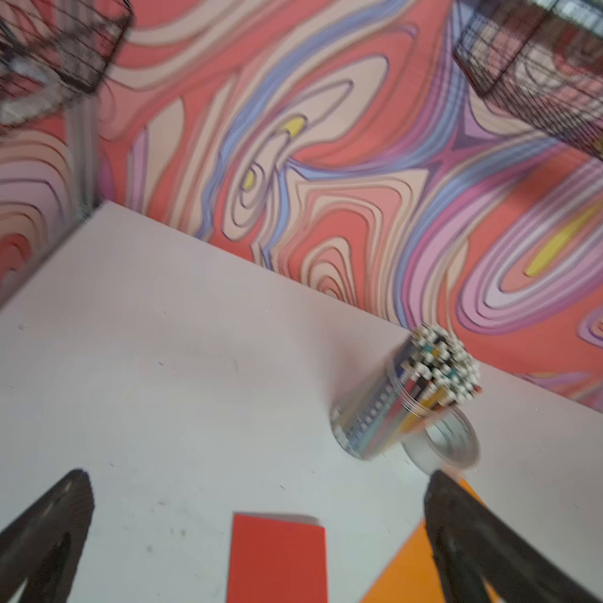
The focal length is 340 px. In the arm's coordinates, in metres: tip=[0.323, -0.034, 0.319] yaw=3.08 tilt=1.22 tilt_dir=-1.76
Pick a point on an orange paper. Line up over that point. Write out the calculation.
Orange paper: pixel (401, 576)
Spot straight below the gripper: (141, 581)
Error right in the picture ≈ 0.282 m
Error up in the picture ≈ 0.008 m
Picture right, in the arm's axes = (cos(yaw), sin(yaw)) = (cos(3.08), sin(3.08)) = (-0.998, 0.062)
Picture up, in the arm's axes = (-sin(yaw), cos(yaw)) = (-0.062, -0.998)
Move = error right · picture right + error up · picture up = 0.282 · (-0.998, 0.062) + 0.008 · (-0.062, -0.998) = (-0.282, 0.009) m
Goal = tip + move = (0.323, -0.034) + (-0.282, 0.009) = (0.041, -0.025) m
Length of the move = √((-0.282)² + 0.009²) = 0.282 m
Lined up before the move (within 0.02 m)? 0.282 ≥ 0.02, so no
